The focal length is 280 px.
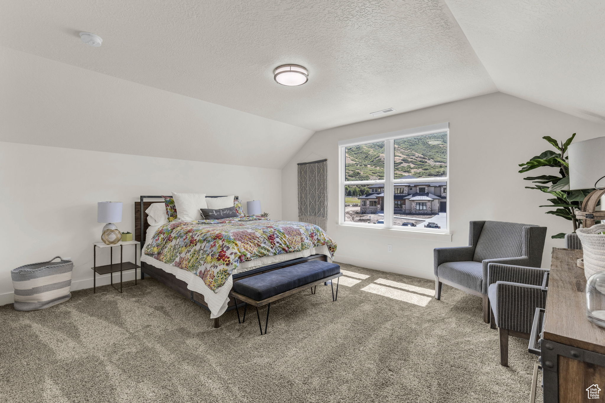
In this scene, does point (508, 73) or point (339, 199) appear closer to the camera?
point (508, 73)

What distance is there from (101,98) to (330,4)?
110 inches

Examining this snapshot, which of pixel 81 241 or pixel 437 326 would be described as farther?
pixel 81 241

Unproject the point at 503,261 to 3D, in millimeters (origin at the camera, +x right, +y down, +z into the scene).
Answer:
(1824, 544, 2566)

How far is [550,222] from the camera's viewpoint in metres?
3.13

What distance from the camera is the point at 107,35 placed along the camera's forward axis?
2.16 metres

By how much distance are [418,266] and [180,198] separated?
3.63m

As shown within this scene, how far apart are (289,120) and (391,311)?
127 inches

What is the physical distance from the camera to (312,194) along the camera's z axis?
542cm

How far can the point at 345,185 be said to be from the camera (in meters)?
5.11

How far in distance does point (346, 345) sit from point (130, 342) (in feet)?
5.70

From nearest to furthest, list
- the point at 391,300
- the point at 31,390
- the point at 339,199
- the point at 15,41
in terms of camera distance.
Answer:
the point at 31,390, the point at 15,41, the point at 391,300, the point at 339,199

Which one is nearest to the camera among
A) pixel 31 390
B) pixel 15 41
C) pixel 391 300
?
pixel 31 390

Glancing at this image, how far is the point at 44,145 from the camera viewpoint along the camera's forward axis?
338 centimetres

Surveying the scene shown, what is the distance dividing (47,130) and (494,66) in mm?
4730

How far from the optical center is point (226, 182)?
523cm

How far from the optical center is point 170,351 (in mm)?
2160

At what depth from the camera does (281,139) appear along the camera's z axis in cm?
522

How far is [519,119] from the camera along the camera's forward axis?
129 inches

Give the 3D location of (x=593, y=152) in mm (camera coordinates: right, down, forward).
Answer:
(1515, -257, 1471)

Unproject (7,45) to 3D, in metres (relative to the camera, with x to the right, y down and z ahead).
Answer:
(-2.42, -1.28, 2.32)

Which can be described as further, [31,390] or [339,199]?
[339,199]

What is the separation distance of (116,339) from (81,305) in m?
1.12
